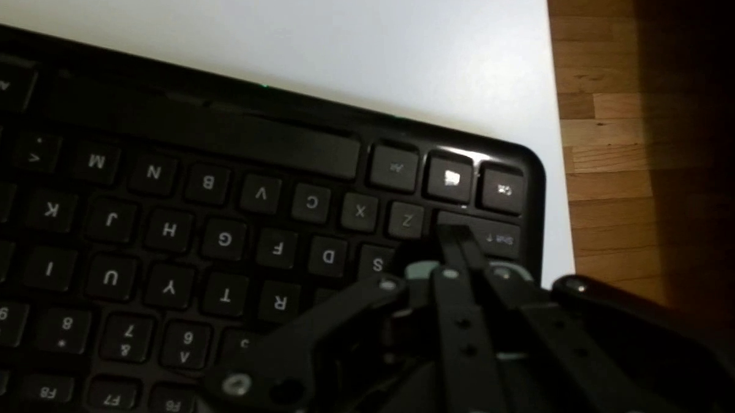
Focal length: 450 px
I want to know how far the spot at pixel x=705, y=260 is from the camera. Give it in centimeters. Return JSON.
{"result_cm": 104.9}
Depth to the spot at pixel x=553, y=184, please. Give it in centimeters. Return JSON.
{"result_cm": 21.1}
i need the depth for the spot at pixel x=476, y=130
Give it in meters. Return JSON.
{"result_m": 0.207}
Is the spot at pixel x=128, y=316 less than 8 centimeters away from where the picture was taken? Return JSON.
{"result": false}
